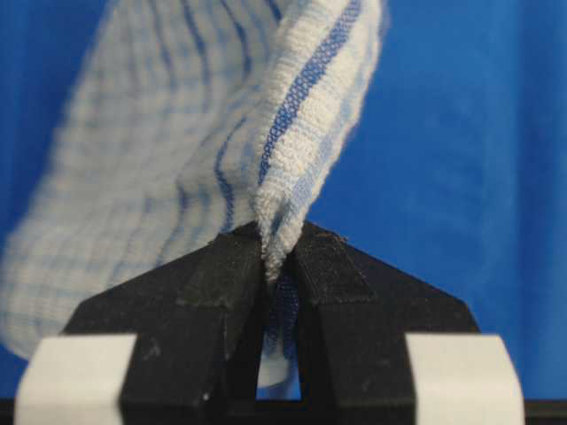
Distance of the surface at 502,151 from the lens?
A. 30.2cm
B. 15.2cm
A
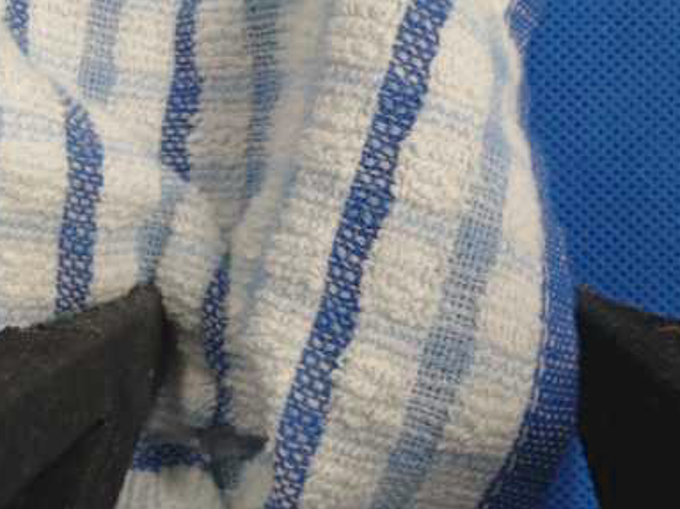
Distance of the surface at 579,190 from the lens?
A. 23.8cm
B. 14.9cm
B
